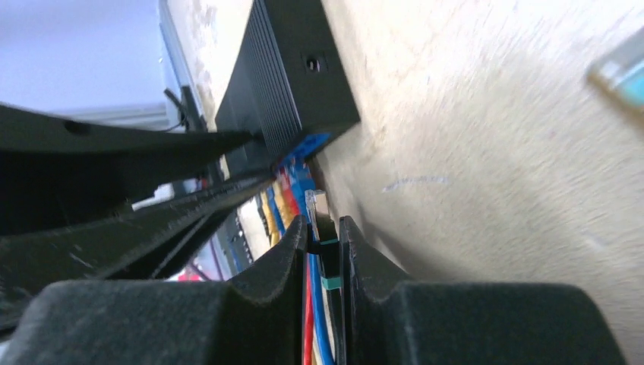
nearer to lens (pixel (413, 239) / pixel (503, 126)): Pixel (503, 126).
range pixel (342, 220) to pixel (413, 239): 0.029 m.
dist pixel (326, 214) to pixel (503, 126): 0.079 m.
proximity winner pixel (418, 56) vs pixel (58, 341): Pixel (58, 341).
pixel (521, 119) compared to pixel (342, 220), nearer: Pixel (521, 119).
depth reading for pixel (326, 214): 0.144 m.
